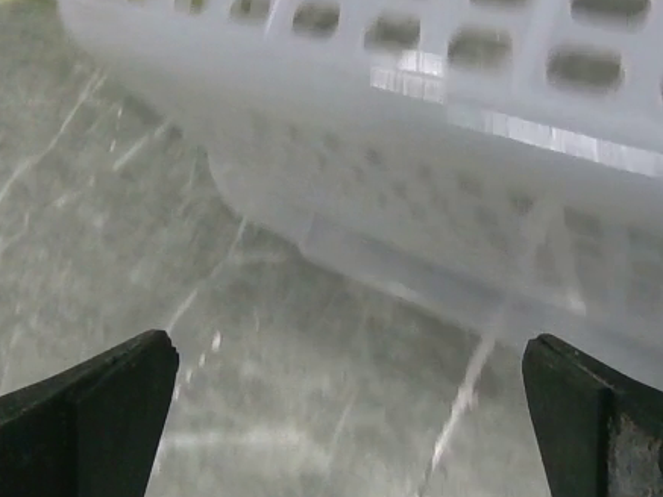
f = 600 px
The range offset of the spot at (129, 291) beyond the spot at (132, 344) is 14.4 centimetres.
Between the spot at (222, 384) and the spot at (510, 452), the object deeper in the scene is the spot at (222, 384).
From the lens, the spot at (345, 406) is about 21.1 centimetres away.
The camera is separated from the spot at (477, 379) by 18.6 centimetres.
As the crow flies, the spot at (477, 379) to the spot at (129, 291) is 16.4 centimetres.
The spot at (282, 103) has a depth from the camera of 11.1 centimetres.
